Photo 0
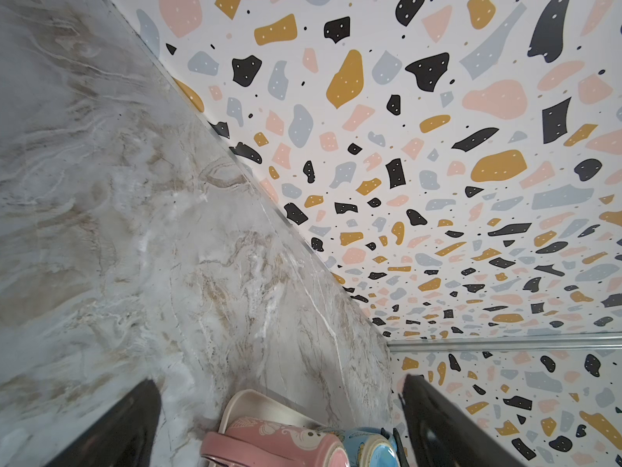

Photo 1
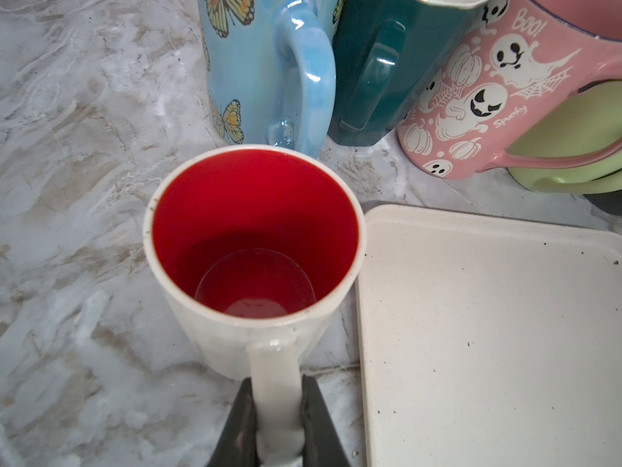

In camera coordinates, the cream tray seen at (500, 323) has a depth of 0.208 metres.
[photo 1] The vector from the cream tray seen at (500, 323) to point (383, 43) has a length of 0.196 metres.
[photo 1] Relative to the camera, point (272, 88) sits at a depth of 0.158 metres.
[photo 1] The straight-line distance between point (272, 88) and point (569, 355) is 0.275 metres.
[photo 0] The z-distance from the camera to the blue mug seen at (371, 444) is 0.336 metres.
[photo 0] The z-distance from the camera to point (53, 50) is 0.213 metres.
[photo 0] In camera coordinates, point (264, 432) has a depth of 0.258 metres.
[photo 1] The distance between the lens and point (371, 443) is 0.150 metres.
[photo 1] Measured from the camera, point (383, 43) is 0.146 metres away.
